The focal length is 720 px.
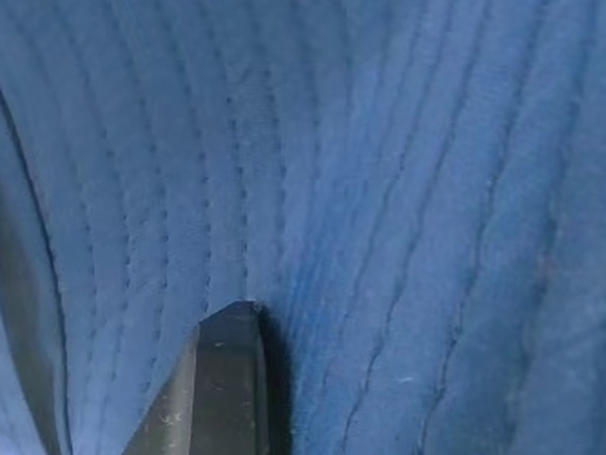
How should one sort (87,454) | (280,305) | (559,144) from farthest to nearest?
(87,454), (280,305), (559,144)

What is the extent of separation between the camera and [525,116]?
0.066 m

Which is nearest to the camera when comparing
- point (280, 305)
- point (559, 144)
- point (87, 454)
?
point (559, 144)

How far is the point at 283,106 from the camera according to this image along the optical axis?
0.307ft

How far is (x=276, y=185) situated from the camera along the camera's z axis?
0.312ft

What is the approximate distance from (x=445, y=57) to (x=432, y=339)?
1.12 inches

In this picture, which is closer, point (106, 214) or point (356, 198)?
point (356, 198)

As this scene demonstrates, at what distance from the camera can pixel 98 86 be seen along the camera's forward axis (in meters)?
0.107

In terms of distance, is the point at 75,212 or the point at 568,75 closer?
the point at 568,75

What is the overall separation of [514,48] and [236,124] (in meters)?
0.041

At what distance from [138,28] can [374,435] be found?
6.7 centimetres

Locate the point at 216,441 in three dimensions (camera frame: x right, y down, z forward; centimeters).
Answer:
(-0.8, 2.0, 6.7)

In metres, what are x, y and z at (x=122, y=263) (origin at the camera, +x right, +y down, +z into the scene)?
(-0.029, 0.006, 0.113)

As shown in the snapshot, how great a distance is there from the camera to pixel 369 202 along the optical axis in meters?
0.077

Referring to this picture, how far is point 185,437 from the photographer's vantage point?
0.067m

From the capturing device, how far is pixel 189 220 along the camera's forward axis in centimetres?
10.4

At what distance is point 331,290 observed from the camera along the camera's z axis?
77 millimetres

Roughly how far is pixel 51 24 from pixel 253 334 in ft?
0.203

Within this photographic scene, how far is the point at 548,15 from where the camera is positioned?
6.7cm

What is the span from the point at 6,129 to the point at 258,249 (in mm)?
56

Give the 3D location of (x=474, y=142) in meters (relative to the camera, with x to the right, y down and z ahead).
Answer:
(0.015, -0.008, 0.068)

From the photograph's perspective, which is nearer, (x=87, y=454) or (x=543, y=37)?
(x=543, y=37)
